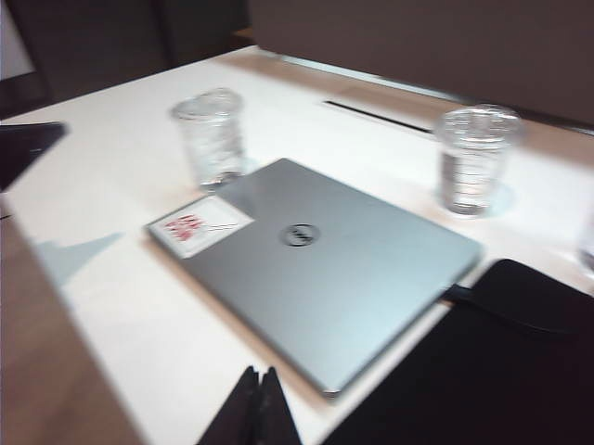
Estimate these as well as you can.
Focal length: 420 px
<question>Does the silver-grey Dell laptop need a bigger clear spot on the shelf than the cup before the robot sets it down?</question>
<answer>yes</answer>
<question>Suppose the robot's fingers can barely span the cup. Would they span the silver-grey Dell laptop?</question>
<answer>no</answer>
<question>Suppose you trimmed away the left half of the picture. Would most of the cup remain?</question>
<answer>yes</answer>
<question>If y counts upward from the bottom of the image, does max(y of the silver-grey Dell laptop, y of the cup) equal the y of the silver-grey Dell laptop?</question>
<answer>no</answer>
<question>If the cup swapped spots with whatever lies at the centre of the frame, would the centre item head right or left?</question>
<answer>right</answer>
